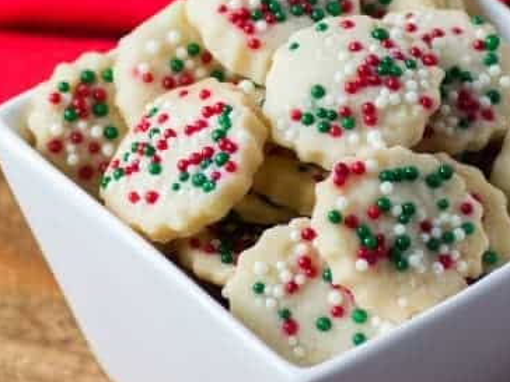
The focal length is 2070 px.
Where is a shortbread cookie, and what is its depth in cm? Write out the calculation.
Position in the image: (350, 88)
Edges: (265, 108), (442, 70)
Apparent size = sqrt((442 - 265)**2 + (108 - 70)**2) = 181 px
Real size ~ 3.5 cm
Distance = focal length * real size / apparent size = 2070 * 3.5 / 181 = 40.0 cm
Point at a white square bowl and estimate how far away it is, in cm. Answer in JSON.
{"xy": [400, 375], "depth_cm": 38.9}
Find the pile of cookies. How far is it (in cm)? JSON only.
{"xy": [318, 142], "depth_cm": 40.2}
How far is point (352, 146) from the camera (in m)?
0.404
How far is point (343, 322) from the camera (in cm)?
39.7
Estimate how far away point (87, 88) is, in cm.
43.1
